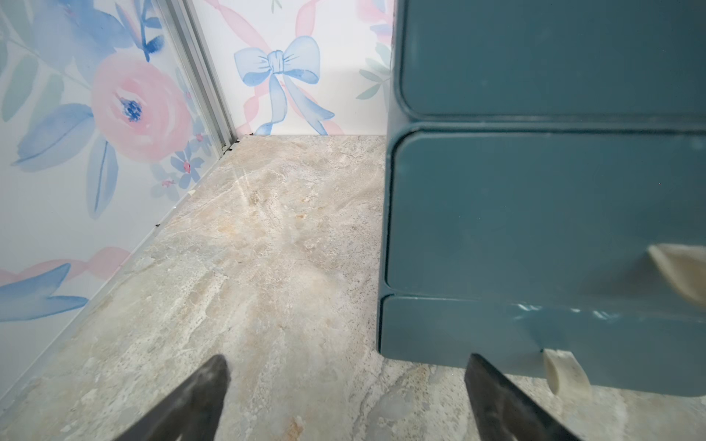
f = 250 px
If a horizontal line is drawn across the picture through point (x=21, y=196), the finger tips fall below it.
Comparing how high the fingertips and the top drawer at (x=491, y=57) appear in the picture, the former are lower.
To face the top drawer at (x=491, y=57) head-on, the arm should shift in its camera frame up.
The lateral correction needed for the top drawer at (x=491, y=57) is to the right.
